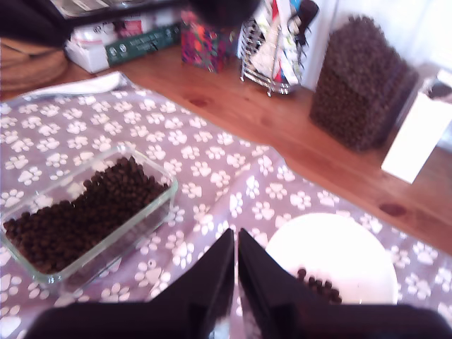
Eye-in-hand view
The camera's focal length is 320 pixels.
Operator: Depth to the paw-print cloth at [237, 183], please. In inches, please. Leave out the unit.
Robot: 18.4
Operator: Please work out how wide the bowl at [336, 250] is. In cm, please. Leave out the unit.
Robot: 6.9
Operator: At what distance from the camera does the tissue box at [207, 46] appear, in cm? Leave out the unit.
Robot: 71.1
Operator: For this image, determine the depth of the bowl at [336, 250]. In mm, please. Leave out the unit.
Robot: 349
